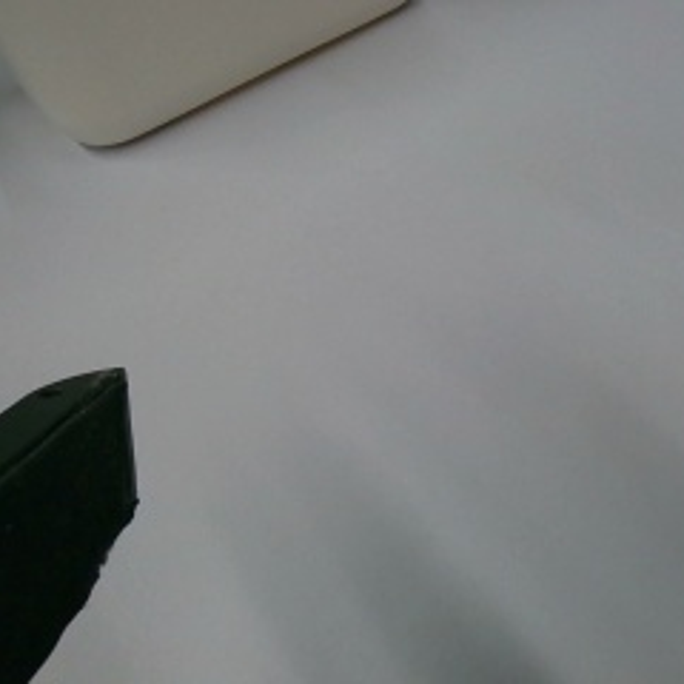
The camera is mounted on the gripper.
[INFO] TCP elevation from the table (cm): 7.1
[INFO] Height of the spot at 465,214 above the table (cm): 0.0
